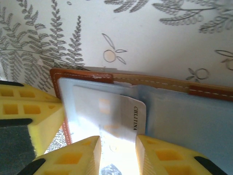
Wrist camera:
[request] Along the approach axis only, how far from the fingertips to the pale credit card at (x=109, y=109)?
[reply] around 1.1 centimetres
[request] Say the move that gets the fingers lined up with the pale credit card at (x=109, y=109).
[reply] 0.6 centimetres to the left, 1.7 centimetres up
